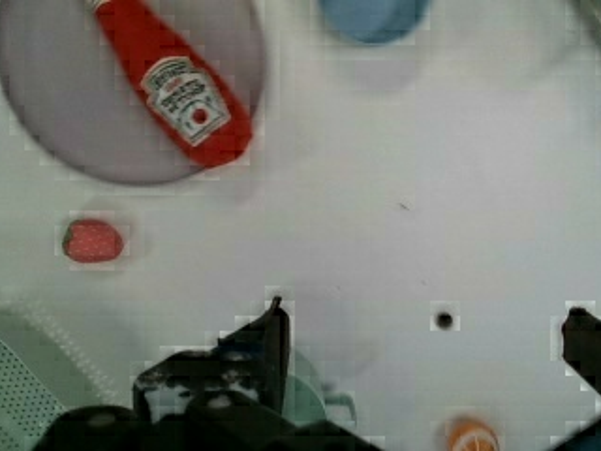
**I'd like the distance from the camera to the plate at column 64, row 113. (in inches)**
Roughly 19.7 in

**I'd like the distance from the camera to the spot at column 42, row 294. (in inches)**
Roughly 21.6 in

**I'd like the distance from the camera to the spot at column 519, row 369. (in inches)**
Roughly 20.8 in

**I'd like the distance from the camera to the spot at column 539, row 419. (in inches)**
Roughly 20.6 in

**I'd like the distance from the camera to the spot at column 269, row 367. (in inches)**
Roughly 4.7 in

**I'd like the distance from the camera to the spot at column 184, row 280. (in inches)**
Roughly 21.5 in

